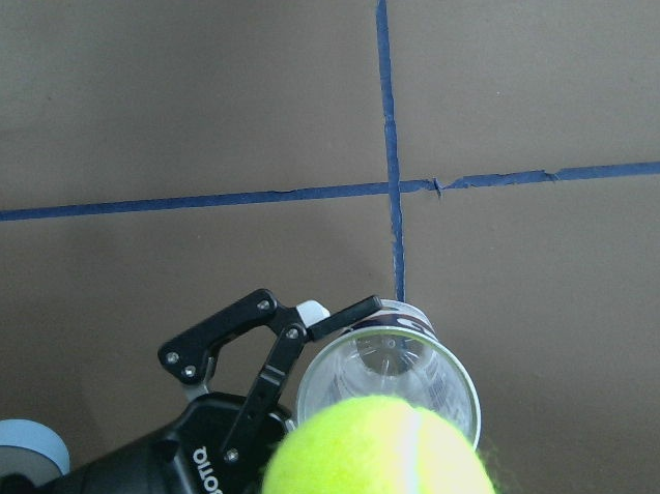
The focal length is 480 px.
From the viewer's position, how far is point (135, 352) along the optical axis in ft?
1.441

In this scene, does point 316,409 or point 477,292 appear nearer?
point 316,409

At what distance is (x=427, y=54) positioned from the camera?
41.7 cm

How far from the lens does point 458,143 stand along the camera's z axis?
41.1cm

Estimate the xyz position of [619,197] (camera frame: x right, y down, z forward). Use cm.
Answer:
(23.8, -4.1, 39.2)

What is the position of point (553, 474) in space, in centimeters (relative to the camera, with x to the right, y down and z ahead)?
(18.2, 18.6, 38.9)

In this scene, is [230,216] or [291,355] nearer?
[291,355]

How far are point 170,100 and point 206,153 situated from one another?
2.44 inches

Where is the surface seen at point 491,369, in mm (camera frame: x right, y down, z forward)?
(135, 102, 399)

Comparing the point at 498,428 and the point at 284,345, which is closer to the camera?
the point at 284,345

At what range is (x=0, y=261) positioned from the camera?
46.0 cm

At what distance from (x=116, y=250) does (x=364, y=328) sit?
1.009ft

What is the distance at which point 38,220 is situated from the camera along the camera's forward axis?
0.457 metres

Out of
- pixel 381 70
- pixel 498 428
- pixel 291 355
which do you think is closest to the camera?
pixel 291 355

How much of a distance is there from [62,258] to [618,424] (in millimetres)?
507

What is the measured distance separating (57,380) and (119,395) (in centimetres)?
6.3

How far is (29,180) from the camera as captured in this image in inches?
18.09

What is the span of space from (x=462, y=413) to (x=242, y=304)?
12.0cm

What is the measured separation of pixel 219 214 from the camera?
0.435 meters

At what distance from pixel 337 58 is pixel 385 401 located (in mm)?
348

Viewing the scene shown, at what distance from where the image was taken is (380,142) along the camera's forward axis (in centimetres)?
41.9

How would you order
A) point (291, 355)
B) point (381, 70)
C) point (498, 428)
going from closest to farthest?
point (291, 355) < point (498, 428) < point (381, 70)

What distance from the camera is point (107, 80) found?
454 millimetres
